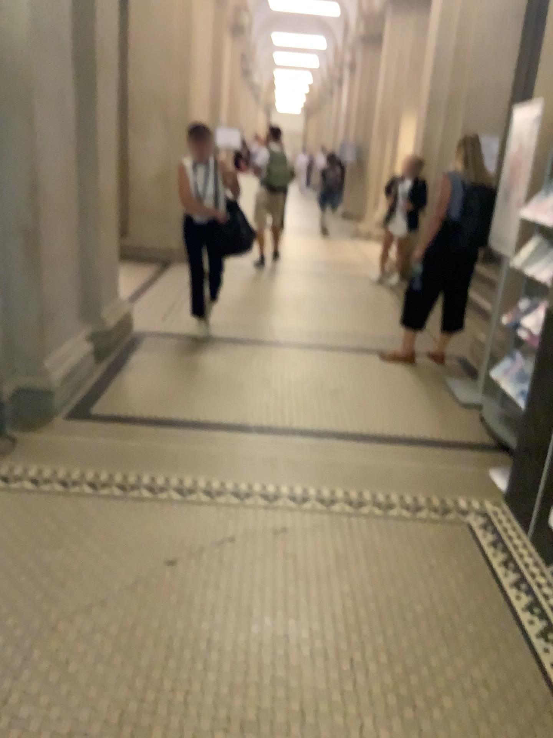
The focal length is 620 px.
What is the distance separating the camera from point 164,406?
362 cm

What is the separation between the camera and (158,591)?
2119mm

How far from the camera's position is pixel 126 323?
15.1ft

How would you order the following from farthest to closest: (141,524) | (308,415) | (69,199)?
(308,415), (69,199), (141,524)

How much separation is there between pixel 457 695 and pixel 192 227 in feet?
12.7

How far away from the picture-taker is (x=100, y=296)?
4312mm

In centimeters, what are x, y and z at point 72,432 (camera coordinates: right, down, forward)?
(-106, 37, 325)

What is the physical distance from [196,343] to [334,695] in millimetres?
3296

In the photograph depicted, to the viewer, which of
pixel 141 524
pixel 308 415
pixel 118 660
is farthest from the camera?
pixel 308 415

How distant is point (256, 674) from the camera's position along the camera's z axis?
180cm

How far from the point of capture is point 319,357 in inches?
182

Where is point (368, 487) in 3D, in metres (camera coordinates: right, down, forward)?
(0.44, 0.59, 2.91)

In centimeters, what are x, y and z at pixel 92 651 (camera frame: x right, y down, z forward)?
(-54, 86, 184)

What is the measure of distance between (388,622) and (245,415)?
5.64 feet

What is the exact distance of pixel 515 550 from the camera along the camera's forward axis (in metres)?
2.49

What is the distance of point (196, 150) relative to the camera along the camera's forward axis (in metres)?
4.71

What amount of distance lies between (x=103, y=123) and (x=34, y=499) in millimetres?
2621

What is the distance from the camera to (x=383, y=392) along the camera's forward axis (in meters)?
4.09

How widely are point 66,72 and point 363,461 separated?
2475 mm

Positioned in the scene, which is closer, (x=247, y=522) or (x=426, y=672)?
(x=426, y=672)

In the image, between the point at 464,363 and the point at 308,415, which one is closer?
the point at 308,415

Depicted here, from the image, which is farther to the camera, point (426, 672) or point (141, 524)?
point (141, 524)

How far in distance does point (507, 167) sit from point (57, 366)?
2883 mm
